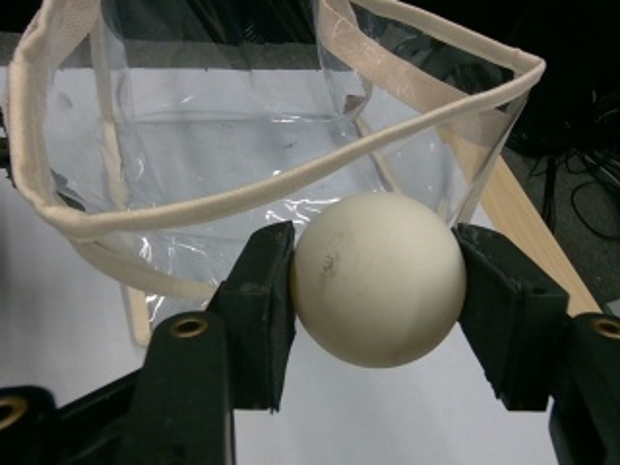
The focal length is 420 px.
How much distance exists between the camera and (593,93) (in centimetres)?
136.1

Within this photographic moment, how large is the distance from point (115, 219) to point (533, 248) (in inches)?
16.81

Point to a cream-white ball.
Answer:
(376, 279)

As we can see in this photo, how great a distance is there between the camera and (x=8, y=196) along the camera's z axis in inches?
12.63

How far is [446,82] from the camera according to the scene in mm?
284

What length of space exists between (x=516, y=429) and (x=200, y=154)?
1.127 feet

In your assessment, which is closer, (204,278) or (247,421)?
(247,421)

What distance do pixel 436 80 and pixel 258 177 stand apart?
0.583ft

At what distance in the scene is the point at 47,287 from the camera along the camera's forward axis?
29.3cm

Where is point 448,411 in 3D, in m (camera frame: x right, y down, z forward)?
(0.104, 0.134, 0.307)

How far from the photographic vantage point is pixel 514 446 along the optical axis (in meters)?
0.303

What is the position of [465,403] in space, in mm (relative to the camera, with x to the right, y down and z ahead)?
(119, 131, 312)

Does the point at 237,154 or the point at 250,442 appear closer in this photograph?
the point at 250,442

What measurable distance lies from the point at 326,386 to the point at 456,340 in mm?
118

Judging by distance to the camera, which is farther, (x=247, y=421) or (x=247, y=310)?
(x=247, y=421)

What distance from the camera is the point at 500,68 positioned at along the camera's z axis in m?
0.224

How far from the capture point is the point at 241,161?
38.6 cm

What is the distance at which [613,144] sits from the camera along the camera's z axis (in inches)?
61.70
